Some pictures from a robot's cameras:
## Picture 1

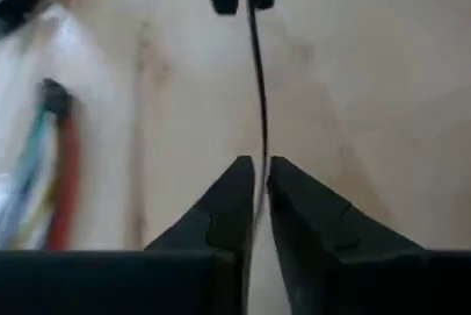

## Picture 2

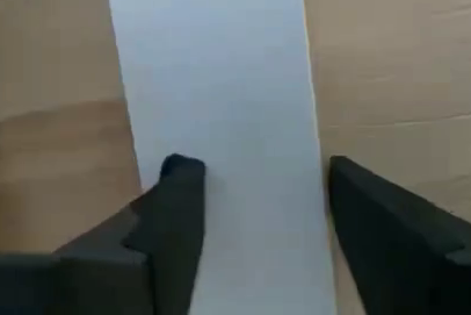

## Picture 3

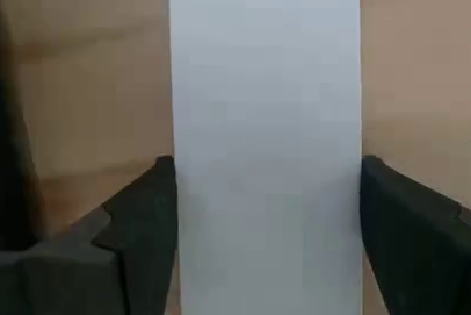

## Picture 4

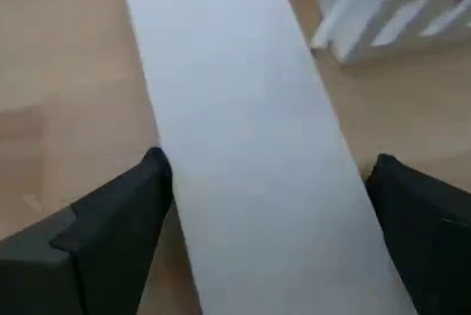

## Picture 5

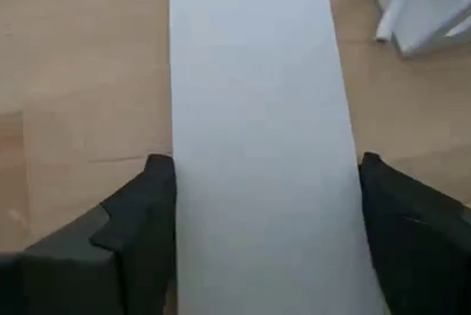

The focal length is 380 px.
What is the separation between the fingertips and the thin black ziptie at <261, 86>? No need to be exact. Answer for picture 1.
7 cm.
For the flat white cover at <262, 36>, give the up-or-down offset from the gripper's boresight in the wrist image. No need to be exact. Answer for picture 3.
Up: 4 cm.
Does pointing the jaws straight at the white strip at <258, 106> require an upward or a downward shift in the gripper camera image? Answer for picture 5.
Up.
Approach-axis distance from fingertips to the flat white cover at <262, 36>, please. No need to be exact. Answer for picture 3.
1 cm.
